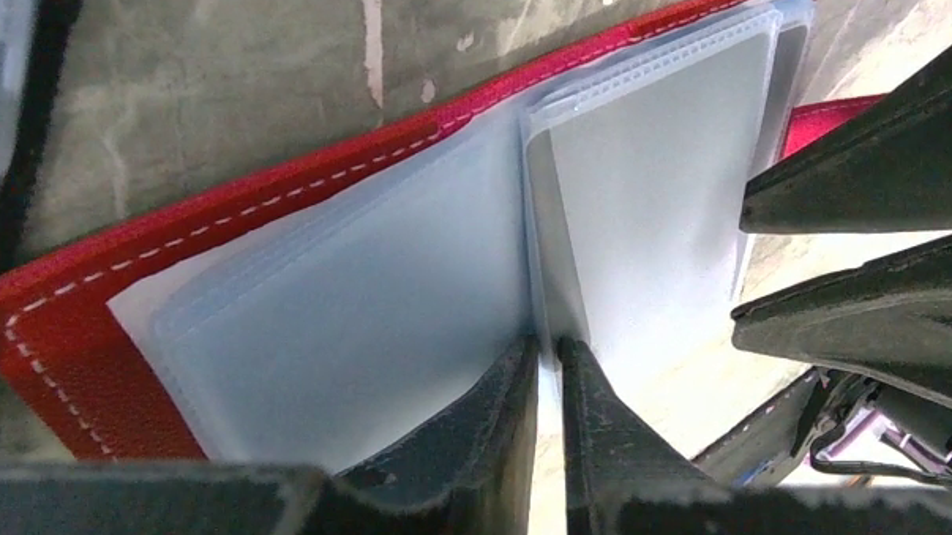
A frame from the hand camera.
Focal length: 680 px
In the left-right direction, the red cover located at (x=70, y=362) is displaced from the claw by 5.2 cm left.
